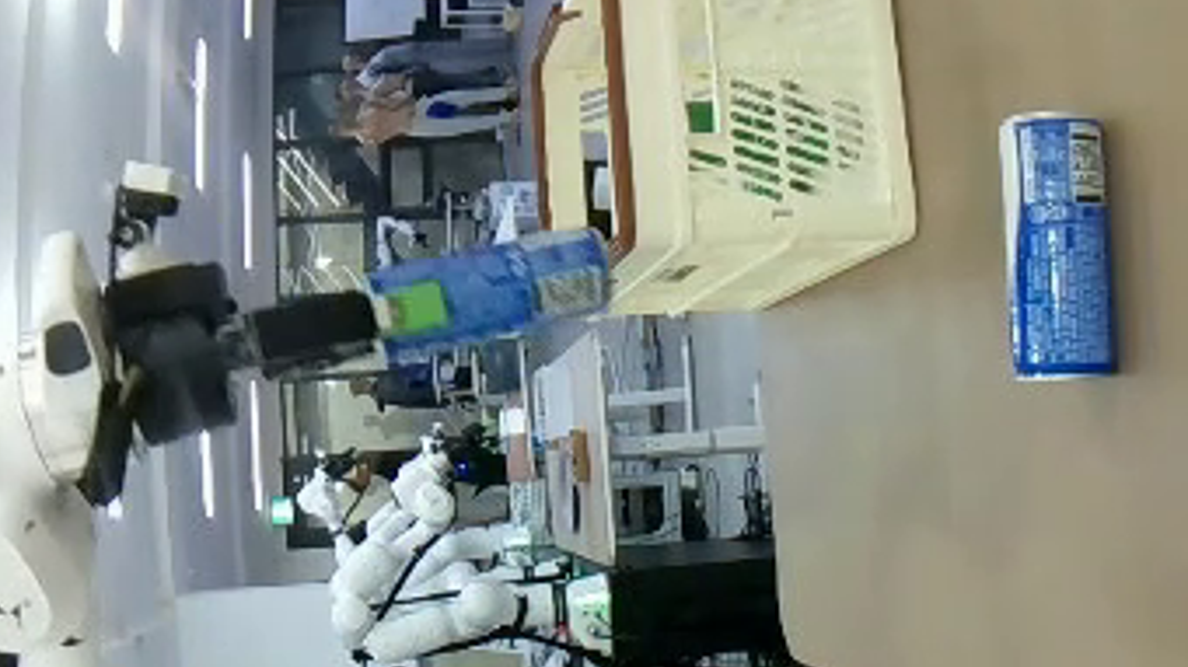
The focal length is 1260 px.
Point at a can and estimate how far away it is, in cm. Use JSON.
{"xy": [1049, 148], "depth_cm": 59.2}
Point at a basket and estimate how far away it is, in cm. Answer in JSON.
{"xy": [714, 68], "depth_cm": 79.3}
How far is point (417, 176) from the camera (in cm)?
540.7
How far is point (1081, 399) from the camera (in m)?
0.659
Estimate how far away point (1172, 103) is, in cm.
55.0
